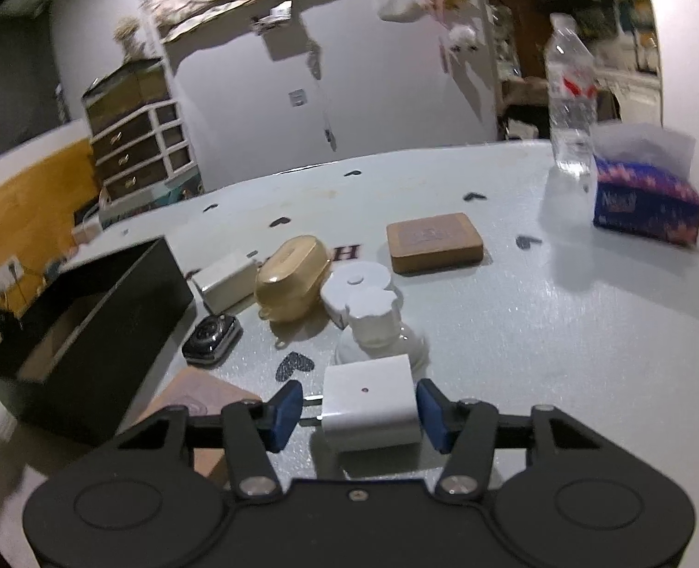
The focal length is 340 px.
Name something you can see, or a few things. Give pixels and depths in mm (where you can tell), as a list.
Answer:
- white adapter (227, 282): 270 mm
- brown block (435, 242): 262 mm
- white plug charger (370, 409): 138 mm
- white round case (356, 282)
- water bottle (571, 106)
- gold case (292, 277): 229 mm

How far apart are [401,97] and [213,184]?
0.788 meters

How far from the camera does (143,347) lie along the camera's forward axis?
8.78 inches

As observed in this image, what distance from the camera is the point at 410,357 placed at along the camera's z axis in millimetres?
183

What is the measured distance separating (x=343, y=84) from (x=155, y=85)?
692 mm

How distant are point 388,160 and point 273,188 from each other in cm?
19.7

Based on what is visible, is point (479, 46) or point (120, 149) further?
point (120, 149)

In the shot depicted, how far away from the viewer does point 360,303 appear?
187 millimetres

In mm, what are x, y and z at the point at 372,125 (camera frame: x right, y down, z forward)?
(73, -541, 1086)

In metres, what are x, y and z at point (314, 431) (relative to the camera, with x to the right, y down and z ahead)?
(-0.018, 0.075, 0.163)

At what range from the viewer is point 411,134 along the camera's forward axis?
108.3 centimetres

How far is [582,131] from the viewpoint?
34.8 centimetres

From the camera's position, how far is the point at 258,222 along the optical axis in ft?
1.428

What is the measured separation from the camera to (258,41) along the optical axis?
94.3cm

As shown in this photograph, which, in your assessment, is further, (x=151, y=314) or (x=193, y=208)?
(x=193, y=208)

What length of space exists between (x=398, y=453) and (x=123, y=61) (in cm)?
159.5

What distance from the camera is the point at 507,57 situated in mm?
2506

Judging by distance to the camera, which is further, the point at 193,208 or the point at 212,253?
the point at 193,208
